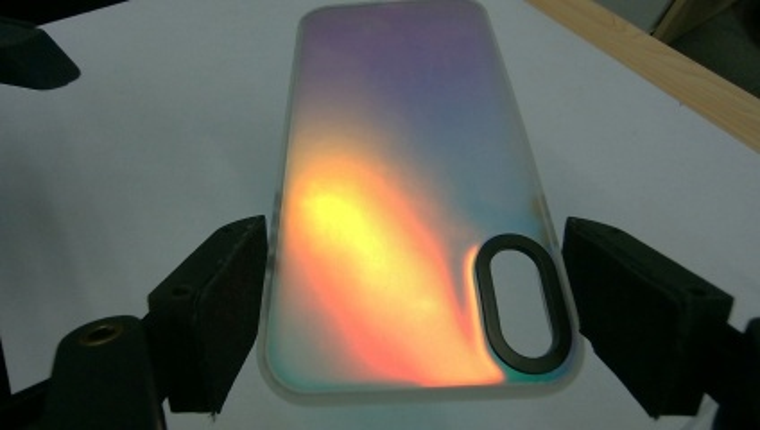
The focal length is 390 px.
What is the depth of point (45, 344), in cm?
22.0
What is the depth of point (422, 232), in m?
0.09
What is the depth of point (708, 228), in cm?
26.5
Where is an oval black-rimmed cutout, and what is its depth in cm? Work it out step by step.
Location: (504, 242)
Edges: (511, 235), (535, 372)
Apparent size = sqrt((535 - 511)**2 + (372 - 235)**2) = 139 px
Physical size ~ 2.8 cm
Distance from the camera = focal length * physical size / apparent size = 390 * 2.8 / 139 = 7.9 cm
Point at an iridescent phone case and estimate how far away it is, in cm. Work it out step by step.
Location: (413, 196)
Edges: (278, 204), (542, 194)
Apparent size = sqrt((542 - 278)**2 + (204 - 194)**2) = 264 px
Physical size ~ 6.1 cm
Distance from the camera = focal length * physical size / apparent size = 390 * 6.1 / 264 = 9.0 cm
